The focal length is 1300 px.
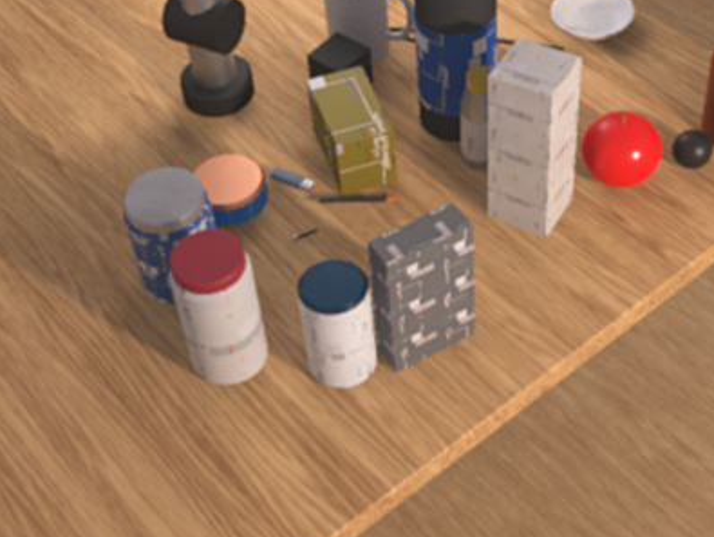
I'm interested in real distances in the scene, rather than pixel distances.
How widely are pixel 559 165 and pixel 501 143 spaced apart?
0.065m

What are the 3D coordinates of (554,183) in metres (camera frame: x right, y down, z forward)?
(0.199, -0.086, 1.328)

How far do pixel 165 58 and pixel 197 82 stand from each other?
0.374 feet

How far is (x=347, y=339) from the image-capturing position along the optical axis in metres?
1.205

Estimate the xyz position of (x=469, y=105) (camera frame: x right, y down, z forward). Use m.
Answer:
(0.118, -0.172, 1.379)

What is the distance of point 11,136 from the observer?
5.049ft

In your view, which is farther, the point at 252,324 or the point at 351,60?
the point at 351,60

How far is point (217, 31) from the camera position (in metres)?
1.435

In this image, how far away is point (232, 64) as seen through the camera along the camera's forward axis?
4.956ft

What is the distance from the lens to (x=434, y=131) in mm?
1475

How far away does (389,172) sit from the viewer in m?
1.429

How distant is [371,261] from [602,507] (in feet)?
3.586

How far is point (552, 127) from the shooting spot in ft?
4.121

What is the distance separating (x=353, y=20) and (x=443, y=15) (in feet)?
0.665

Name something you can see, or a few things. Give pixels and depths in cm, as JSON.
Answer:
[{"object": "jar", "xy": [163, 221], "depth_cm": 125.7}, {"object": "box", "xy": [353, 131], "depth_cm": 138.7}, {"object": "bottle", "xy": [452, 6], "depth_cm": 132.9}]

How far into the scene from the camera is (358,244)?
138.5 cm
